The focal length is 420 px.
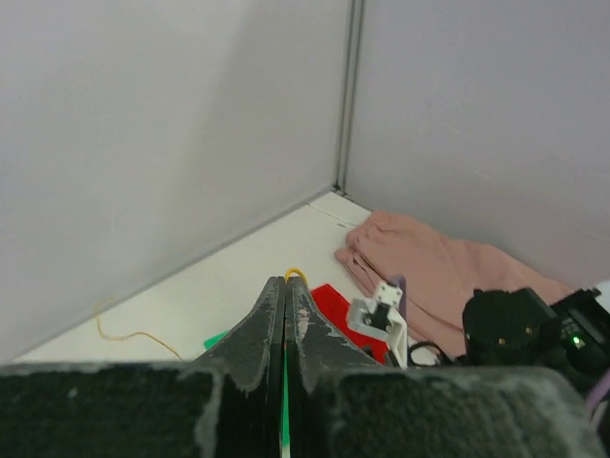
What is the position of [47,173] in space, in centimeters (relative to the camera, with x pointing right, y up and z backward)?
(-38.9, 8.4, -62.0)

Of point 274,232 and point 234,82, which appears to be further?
point 274,232

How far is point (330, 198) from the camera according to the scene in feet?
3.63

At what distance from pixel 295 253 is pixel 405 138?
0.38 metres

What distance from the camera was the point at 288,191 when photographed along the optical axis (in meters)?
1.06

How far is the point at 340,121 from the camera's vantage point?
1088 millimetres

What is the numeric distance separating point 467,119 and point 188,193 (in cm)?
59.1

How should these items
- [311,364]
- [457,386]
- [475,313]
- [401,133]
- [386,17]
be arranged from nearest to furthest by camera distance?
[457,386]
[311,364]
[475,313]
[386,17]
[401,133]

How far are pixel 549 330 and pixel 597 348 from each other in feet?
0.20

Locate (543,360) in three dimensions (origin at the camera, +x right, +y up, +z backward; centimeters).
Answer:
(18.6, -10.3, -33.2)

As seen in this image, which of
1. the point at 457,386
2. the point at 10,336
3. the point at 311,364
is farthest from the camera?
the point at 10,336

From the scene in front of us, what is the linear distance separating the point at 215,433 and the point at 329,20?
0.99 m

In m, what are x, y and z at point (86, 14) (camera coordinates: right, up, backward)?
(-0.302, 0.297, -0.568)

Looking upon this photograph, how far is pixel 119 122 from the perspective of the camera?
26.31 inches

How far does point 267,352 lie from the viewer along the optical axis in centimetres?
8.1

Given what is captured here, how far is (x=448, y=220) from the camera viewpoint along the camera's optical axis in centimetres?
101.2

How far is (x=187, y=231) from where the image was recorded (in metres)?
0.88

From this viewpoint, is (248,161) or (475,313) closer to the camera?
(475,313)

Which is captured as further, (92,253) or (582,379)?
(92,253)

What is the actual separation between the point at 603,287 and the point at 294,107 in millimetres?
714

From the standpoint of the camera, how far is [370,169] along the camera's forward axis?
1116 millimetres

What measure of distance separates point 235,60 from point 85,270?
1.540 ft

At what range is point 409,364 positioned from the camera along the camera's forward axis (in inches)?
15.44
